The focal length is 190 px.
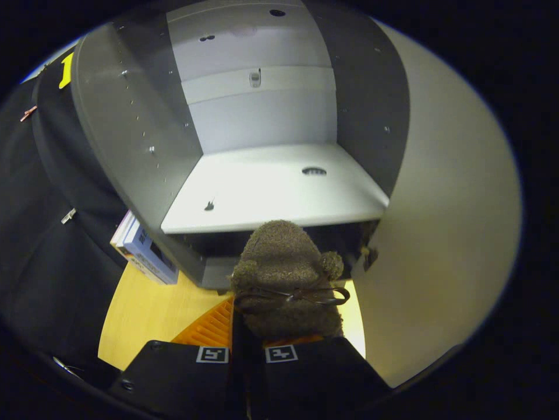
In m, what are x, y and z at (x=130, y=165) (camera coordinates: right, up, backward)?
(-0.174, 0.065, -0.172)

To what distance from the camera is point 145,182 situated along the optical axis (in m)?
0.202

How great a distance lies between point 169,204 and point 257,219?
150mm

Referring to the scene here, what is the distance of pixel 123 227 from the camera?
1.135 ft

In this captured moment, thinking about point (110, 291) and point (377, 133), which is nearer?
point (377, 133)

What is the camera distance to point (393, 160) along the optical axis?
0.228m

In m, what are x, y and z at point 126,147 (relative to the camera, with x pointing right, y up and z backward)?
(-0.175, 0.089, -0.161)

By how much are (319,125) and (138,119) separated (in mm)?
395

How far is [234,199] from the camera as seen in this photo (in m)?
0.281

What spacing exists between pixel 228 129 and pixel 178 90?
0.171 metres

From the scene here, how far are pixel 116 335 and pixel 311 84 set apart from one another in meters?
0.991

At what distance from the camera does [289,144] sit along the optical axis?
45.7 centimetres

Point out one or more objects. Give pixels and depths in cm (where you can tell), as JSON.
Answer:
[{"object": "fuzzy brown shoe", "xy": [286, 275]}, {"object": "grey shoe cabinet", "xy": [133, 146], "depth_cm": 17.4}, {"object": "black cloth wall", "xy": [33, 233]}, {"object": "wooden floor", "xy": [150, 315], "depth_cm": 38.1}, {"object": "cabinet door", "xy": [446, 233]}]

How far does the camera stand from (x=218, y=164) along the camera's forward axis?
389mm

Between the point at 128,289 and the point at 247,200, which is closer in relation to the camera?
the point at 247,200

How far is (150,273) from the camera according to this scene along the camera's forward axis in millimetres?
402

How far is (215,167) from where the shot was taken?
381 millimetres

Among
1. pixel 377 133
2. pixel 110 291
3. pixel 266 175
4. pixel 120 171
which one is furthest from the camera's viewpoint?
pixel 110 291
